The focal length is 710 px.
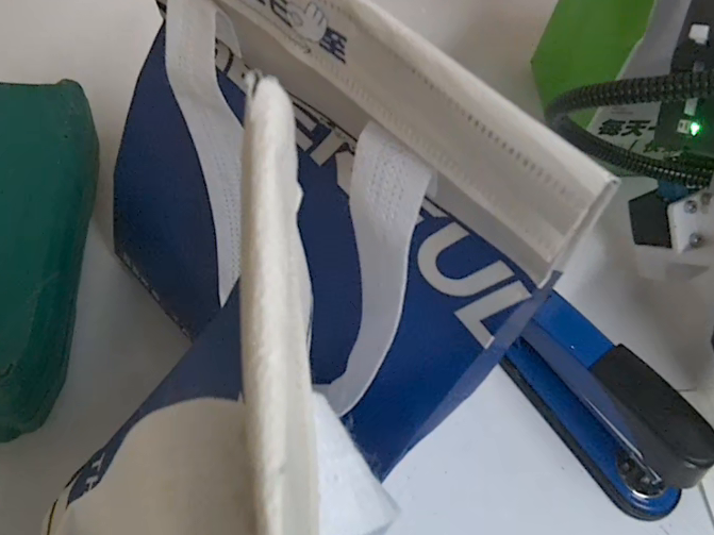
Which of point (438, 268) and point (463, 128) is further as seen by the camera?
point (438, 268)

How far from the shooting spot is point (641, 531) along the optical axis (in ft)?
1.296

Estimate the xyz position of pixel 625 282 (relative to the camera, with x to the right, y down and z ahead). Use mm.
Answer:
(162, 7, 465)

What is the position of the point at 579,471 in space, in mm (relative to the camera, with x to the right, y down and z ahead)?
(116, 101, 405)

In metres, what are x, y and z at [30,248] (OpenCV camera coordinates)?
(-0.167, -0.009, 0.345)

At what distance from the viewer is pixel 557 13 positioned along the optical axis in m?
0.491

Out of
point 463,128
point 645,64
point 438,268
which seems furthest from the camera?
point 645,64

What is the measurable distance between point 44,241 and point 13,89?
0.099 meters

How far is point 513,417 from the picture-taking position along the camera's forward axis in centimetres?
41.2

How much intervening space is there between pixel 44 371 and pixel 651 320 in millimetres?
350

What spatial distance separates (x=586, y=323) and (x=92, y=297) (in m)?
0.275

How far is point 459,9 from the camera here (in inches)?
22.00

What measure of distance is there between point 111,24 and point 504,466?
0.382 metres

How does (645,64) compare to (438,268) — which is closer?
(438,268)

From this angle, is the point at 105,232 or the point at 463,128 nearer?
the point at 463,128

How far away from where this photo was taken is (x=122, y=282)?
0.405 m

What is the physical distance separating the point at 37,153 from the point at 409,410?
0.240m

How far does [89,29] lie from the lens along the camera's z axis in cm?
49.0

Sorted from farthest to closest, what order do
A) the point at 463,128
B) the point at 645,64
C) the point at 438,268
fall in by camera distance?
the point at 645,64, the point at 438,268, the point at 463,128

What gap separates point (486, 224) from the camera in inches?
8.85

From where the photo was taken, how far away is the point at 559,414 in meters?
0.409

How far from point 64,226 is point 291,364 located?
0.304 metres

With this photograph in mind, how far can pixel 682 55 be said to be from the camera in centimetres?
33.0
